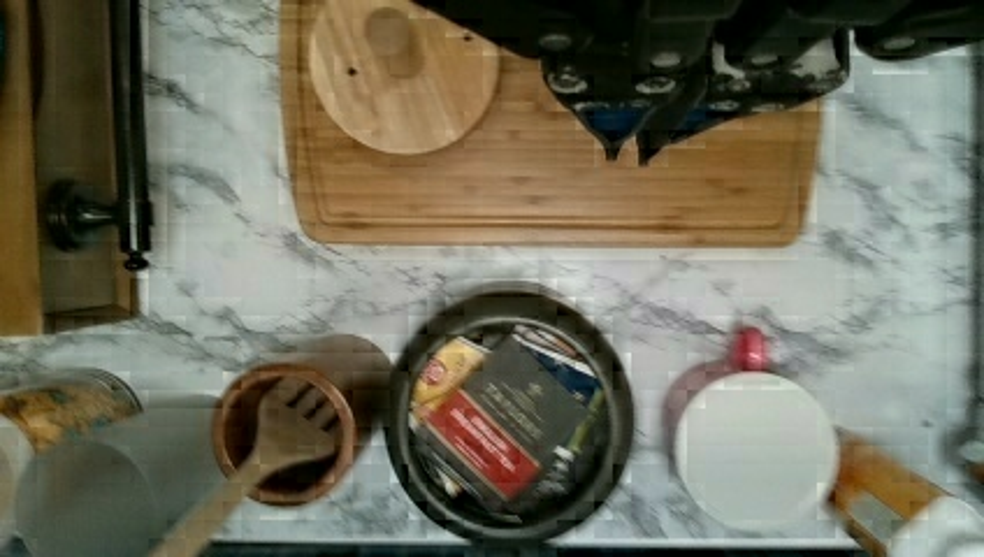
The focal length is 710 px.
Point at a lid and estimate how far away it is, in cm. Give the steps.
Position in the image: (757, 437)
Edge pixels: (676, 452), (836, 452)
Size in pixels = 836 - 676 = 160 px
Real size ~ 11.2 cm
Depth = focal length * real size / size in pixels = 710 * 11.2 / 160 = 49.7 cm
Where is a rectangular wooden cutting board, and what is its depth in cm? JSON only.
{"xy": [521, 186], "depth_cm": 56.7}
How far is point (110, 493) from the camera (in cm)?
46.4
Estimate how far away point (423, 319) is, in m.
0.589
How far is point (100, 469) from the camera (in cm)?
46.1
